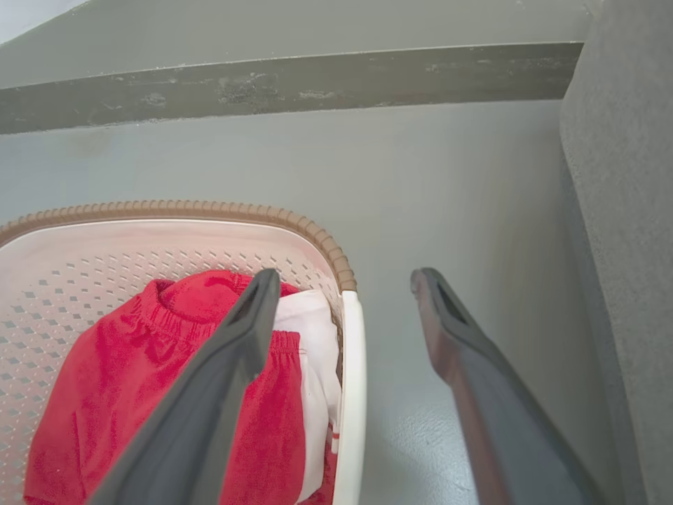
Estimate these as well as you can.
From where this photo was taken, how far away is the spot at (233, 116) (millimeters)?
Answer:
473 millimeters.
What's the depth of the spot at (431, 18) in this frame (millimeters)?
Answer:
405 millimeters.
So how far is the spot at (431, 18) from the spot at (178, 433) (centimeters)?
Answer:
48.7 centimeters.
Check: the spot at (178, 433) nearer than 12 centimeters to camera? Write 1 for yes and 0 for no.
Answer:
1
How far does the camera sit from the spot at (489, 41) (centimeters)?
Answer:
37.3 centimeters.
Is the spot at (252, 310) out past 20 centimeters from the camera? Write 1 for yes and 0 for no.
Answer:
0
